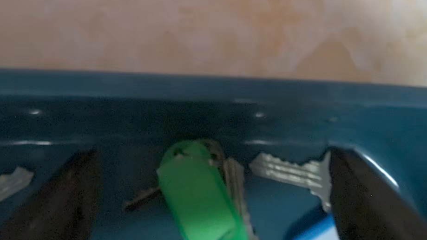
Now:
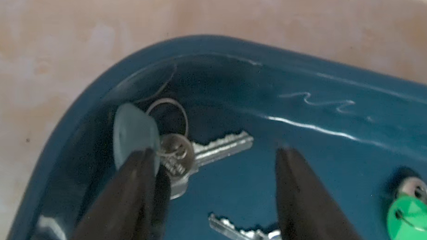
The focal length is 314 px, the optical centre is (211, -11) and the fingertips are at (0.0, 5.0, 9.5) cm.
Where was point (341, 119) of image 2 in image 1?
[140, 123]
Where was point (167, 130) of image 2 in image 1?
out of view
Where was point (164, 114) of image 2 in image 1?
out of view
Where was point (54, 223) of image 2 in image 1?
out of view
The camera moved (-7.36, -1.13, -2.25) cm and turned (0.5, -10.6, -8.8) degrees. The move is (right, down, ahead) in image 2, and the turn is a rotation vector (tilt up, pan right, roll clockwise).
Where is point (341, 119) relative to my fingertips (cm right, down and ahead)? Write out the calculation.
Match in image 1: (140, 123)
Lens distortion: small
With the camera's turn undone = (140, 123) rotated by (-0.5, 10.6, 8.8) degrees = (180, 114)
Disparity in x = 180 - 341 = -161 px
Pixels from centre = 180 - 211 = -31 px
Depth = (focal length * move right - pixels from centre * move ahead) / disparity = (314 * (-7.36) - (-31) * (-2.25)) / (-161) = (-2311.04 - 69.75) / (-161) = -2380.79 / (-161) = 14.8 cm
Right of the camera ≈ 6.1 cm
Down from the camera ≈ 5.7 cm
From the fingertips = (right, down, depth) - fingertips = (6.1, 5.7, 14.8) - (0.0, 5.0, 9.5) = (6.1, 0.7, 5.3) cm
Would closing now pinch that exact spot? no
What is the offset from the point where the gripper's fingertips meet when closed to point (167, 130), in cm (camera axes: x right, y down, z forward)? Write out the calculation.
Match in image 1: out of view, so can't triangulate
Depth by eye ≈ 14.8 cm
Right of the camera ≈ -2.1 cm
Down from the camera ≈ 6.2 cm
From the fingertips = (right, down, depth) - fingertips = (-2.1, 6.2, 14.8) - (0.0, 5.0, 9.5) = (-2.1, 1.2, 5.3) cm
Would closing now pinch that exact spot? no
